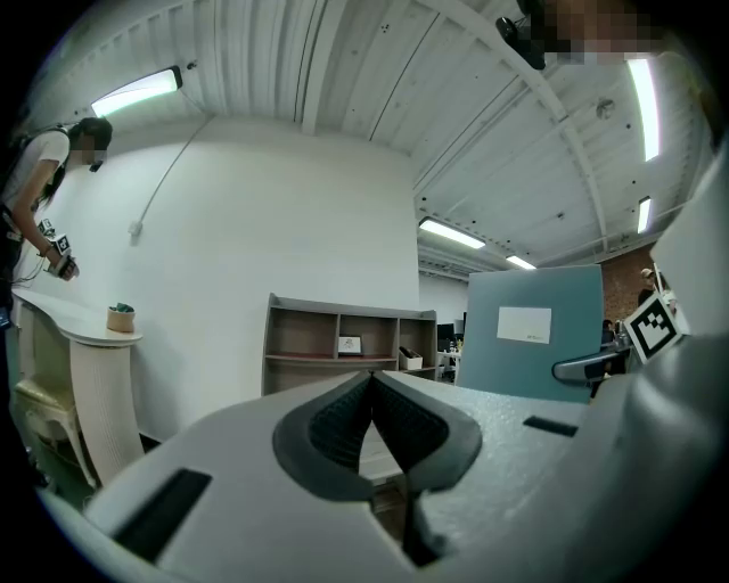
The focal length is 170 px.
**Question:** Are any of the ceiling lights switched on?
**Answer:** Yes, several of the ceiling lights are glowing.

**Question:** What distance is the shelf located at (337, 325) from the camera at?
**Answer:** 2.4 feet

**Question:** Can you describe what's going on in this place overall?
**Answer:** This is a wide, fisheye view of an indoor space with white walls, a white ribbed ceiling and bright strip lights. A person on the left leans forward with a device in hand near a curved white table, while a grey-brown shelf unit and a blue-green panel stand further back. The dark jaws of a gripper fill the lower middle of the view.

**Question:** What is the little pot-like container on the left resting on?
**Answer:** It is resting on the curved white table.

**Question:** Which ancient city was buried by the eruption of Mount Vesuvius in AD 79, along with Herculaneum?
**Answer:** Pompeii was buried by that eruption along with Herculaneum.

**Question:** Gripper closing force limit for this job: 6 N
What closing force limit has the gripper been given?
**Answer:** The gripper's closing force limit is 6 N.

**Question:** Compare the depth of the point at (451, 183) and the point at (237, 310). Which is farther?
**Answer:** The point at (451, 183)

